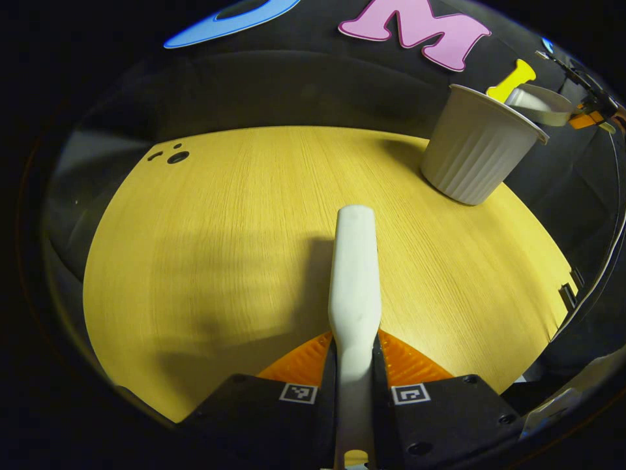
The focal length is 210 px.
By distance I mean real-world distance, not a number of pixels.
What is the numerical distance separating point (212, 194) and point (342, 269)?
0.696 ft

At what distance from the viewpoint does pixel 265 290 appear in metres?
0.179

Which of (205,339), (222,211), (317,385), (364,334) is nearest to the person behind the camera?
(317,385)

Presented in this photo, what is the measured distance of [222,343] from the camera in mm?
145

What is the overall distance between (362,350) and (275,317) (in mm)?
89

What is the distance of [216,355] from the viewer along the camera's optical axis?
0.452ft

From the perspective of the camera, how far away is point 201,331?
15.0cm

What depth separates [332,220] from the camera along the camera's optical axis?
23.3 cm

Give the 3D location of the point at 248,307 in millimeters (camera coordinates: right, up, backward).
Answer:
(-59, -70, -168)

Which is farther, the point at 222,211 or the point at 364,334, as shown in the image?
the point at 222,211

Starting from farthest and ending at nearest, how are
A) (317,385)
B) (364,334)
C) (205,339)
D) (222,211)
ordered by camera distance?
1. (222,211)
2. (205,339)
3. (364,334)
4. (317,385)

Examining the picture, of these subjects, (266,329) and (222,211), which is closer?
(266,329)

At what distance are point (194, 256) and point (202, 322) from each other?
0.254 feet

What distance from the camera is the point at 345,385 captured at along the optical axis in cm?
8.4

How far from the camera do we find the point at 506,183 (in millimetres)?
381

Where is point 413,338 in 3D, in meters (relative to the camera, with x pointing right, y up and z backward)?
(0.088, -0.109, -0.153)

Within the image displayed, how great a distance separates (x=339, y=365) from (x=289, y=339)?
0.221ft

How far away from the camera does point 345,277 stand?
0.420ft

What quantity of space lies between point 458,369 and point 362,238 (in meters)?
0.180

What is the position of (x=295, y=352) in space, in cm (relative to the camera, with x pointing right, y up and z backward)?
(-1.4, -8.0, -10.8)

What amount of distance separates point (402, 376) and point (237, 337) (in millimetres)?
133

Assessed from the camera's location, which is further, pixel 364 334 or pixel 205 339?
pixel 205 339

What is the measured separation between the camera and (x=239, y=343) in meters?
0.147
